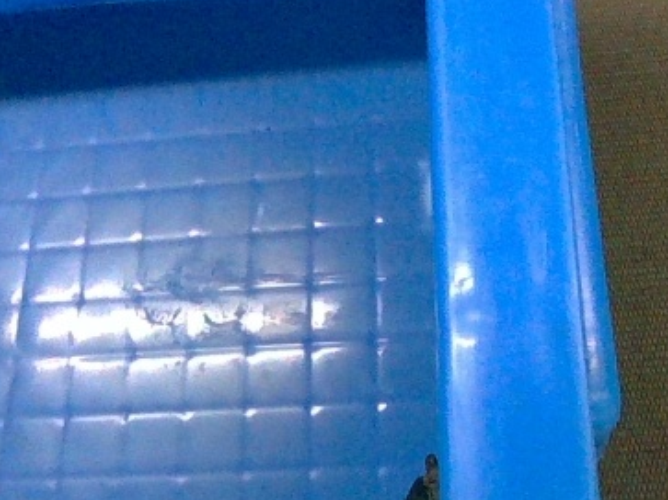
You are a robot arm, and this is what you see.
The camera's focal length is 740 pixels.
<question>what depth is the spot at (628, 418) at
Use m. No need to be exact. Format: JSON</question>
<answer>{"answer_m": 0.22}</answer>
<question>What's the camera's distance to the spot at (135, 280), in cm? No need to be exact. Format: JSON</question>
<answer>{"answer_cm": 27}</answer>
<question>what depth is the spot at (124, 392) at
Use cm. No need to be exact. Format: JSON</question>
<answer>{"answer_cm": 25}</answer>
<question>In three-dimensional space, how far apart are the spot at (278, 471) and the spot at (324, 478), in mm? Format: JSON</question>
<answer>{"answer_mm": 15}</answer>
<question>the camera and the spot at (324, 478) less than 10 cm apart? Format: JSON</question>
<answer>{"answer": false}</answer>
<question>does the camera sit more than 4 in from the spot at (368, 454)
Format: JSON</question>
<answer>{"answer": true}</answer>
